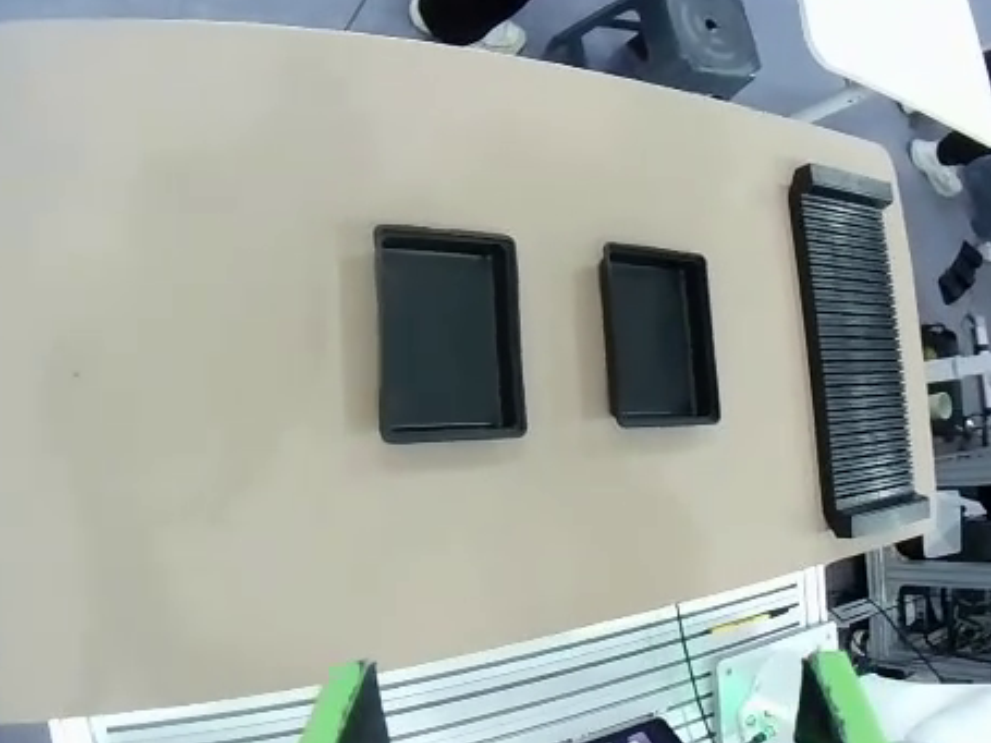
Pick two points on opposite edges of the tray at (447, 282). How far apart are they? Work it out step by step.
True size ≈ 12.9 cm
Opposite edges: (379, 335), (519, 332)
Apparent size = √((519 - 379)² + (335 - 332)²) = 140 px
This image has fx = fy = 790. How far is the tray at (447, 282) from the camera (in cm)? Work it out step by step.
Distance = focal length · true size / apparent size = 790 · 12.9 / 140 = 72.8 cm
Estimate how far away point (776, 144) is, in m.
0.97
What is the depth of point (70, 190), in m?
0.53
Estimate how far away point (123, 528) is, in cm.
54.6
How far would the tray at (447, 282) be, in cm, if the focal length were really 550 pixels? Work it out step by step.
Distance = focal length · true size / apparent size = 550 · 12.9 / 140 = 50.7 cm
